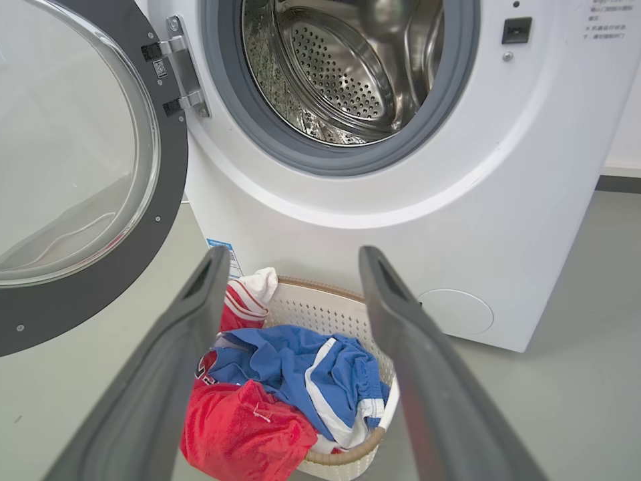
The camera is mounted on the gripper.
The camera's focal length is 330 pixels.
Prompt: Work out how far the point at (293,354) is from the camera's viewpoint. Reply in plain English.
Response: Looking through the camera, the point at (293,354) is about 541 millimetres away.

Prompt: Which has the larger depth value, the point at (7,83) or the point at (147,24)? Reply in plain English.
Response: Between the point at (7,83) and the point at (147,24), the greater distance from the camera belongs to the point at (147,24).

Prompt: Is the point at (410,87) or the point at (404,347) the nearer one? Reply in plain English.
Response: In the comparison between the point at (410,87) and the point at (404,347), the closer to the camera is the point at (404,347).

